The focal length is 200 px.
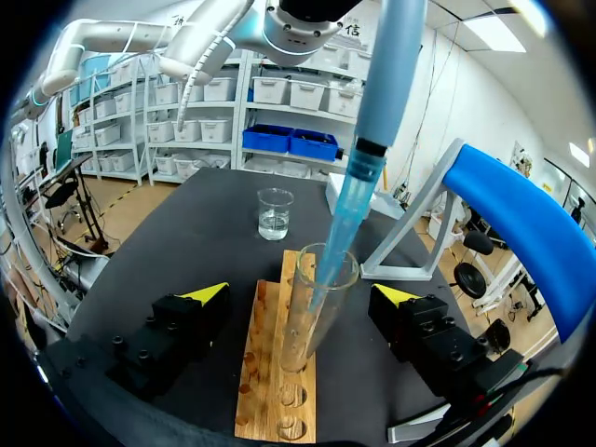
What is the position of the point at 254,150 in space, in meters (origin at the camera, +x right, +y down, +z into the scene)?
(-0.415, -0.590, 1.622)

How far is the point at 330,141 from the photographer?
6.216 ft

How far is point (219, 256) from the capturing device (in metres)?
0.317

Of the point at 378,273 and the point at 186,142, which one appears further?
the point at 186,142

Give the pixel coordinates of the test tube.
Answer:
[315, 312]

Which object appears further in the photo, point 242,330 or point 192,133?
point 192,133

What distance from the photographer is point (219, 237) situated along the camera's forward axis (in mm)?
358

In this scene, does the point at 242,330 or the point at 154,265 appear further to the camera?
the point at 154,265

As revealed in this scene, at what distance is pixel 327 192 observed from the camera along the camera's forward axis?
0.552m

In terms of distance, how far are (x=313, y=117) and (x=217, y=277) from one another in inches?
83.86

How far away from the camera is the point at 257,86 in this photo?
131.7cm

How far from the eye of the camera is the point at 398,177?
2326mm

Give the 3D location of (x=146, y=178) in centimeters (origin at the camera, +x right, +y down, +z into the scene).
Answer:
(-209.0, -52.8, 199.6)

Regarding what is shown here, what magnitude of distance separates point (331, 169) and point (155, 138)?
2021 mm

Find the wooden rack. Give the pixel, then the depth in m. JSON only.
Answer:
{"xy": [275, 372], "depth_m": 0.145}

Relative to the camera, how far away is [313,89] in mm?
1313

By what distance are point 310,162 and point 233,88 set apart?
3.721 feet

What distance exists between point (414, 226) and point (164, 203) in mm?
2388

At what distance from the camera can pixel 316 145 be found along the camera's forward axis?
1572 millimetres
